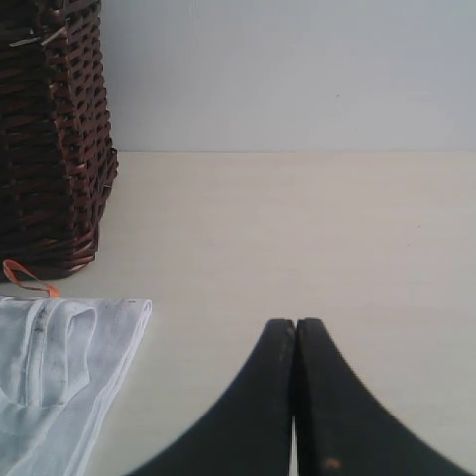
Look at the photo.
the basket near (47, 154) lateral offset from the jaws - left 18.6 cm
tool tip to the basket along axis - 27.5 cm
